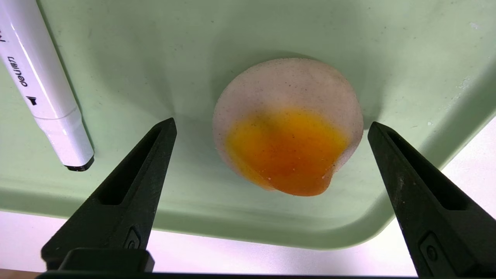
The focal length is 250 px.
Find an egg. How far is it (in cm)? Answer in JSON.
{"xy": [288, 122], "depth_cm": 9.2}
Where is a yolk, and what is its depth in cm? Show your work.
Location: (286, 145)
Edges: (235, 124), (333, 171)
Apparent span = √((333 − 235)² + (171 − 124)²) = 109 px
Physical span ≈ 4.3 cm
Distance from the camera = focal length × physical span ÷ apparent span = 250 × 4.3 ÷ 109 = 9.9 cm
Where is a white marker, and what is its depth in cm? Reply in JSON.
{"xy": [30, 58], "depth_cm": 9.4}
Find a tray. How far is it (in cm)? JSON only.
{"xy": [154, 53], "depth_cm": 10.7}
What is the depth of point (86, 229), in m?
0.06
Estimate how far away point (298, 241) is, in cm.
18.6
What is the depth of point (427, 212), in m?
0.07
